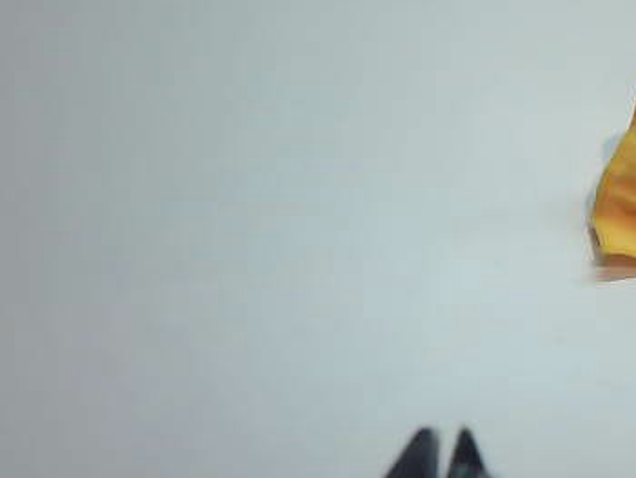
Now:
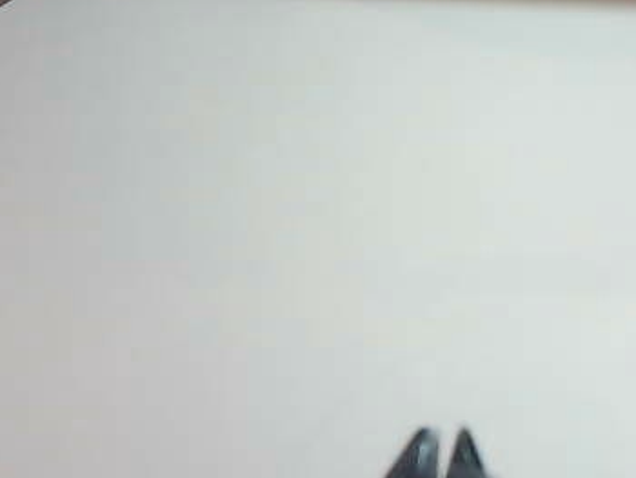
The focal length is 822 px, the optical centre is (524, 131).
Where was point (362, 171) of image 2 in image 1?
[53, 154]
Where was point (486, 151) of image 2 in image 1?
[185, 105]
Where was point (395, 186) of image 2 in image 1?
[90, 167]
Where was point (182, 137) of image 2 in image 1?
out of view
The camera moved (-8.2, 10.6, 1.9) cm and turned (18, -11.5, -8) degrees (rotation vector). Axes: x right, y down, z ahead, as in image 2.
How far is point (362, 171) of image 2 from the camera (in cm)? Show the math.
In image 1: (53, 154)
Lens distortion: small
With the camera's turn undone = (53, 154) rotated by (-18, 11.5, 8) degrees = (220, 355)
Shift in y = 355 − 171 = 184 px
Pixels from centre = 355 − 131 = 224 px
Depth = (focal length × move down − pixels from centre × move ahead) / shift = (822 × 10.6 − 224 × 1.9) / 184 = (8713.2 − 425.6) / 184 = 8287.6 / 184 = 45.0 cm
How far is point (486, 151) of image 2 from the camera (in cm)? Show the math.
In image 1: (185, 105)
Lens distortion: small
With the camera's turn undone = (185, 105) rotated by (-18, 11.5, 8) degrees = (348, 328)
Shift in y = 328 − 151 = 177 px
Pixels from centre = 328 − 131 = 197 px
Depth = (focal length × move down − pixels from centre × move ahead) / shift = (822 × 10.6 − 197 × 1.9) / 177 = (8713.2 − 374.3) / 177 = 8338.9 / 177 = 47.1 cm
